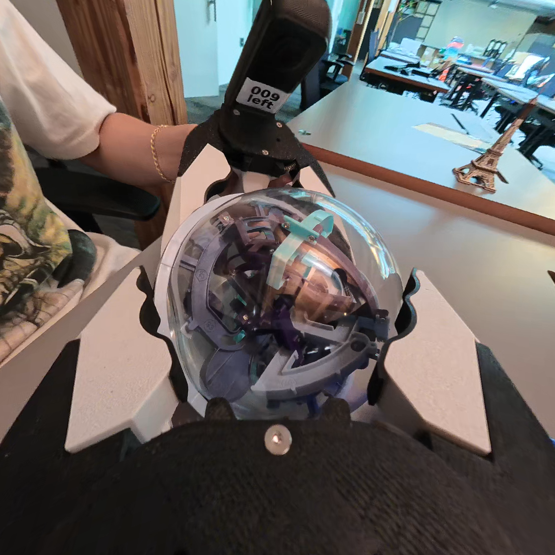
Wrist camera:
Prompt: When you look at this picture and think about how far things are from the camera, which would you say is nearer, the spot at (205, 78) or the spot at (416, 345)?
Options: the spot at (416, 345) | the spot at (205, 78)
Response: the spot at (416, 345)

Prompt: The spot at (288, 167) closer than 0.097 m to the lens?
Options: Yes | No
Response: No

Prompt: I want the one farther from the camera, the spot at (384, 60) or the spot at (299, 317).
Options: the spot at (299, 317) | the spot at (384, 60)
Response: the spot at (384, 60)

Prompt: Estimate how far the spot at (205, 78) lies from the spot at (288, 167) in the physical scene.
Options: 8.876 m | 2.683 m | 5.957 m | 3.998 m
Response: 3.998 m

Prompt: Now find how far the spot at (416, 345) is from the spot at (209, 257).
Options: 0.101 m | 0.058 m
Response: 0.101 m

